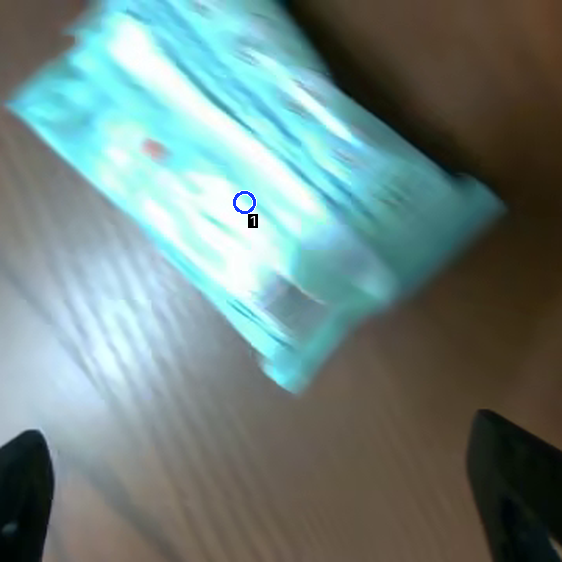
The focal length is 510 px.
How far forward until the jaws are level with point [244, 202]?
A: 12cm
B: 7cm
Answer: B
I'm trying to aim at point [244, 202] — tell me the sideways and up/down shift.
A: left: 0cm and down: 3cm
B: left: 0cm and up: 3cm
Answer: B
